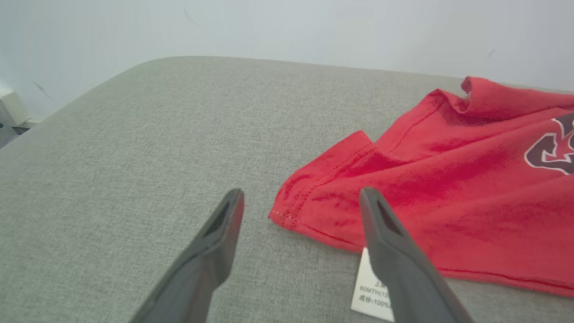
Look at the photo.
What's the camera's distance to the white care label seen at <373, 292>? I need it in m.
0.149 m.
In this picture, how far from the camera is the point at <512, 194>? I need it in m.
0.177 m.
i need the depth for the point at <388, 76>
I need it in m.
0.378 m.
